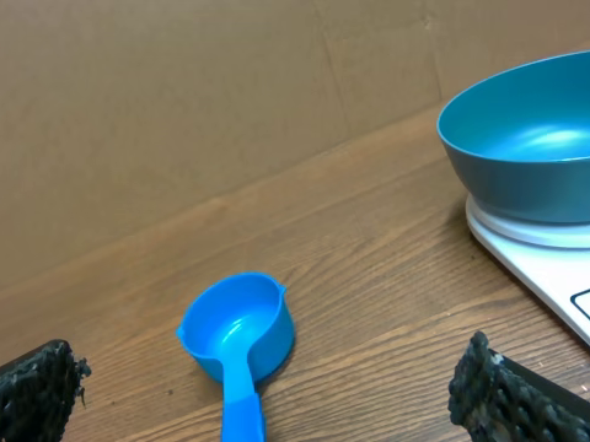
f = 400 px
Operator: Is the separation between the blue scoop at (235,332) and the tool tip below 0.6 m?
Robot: Yes
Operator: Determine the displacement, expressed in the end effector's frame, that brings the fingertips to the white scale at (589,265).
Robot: 0.202 m right; 0.064 m down; 0.144 m forward
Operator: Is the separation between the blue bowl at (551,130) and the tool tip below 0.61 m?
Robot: Yes
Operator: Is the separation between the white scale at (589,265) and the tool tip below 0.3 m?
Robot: Yes
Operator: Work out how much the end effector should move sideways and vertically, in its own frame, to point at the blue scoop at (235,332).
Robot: 0.033 m left; 0.166 m down
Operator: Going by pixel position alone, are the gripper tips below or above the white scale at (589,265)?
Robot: Below
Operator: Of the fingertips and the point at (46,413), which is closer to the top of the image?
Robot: The fingertips
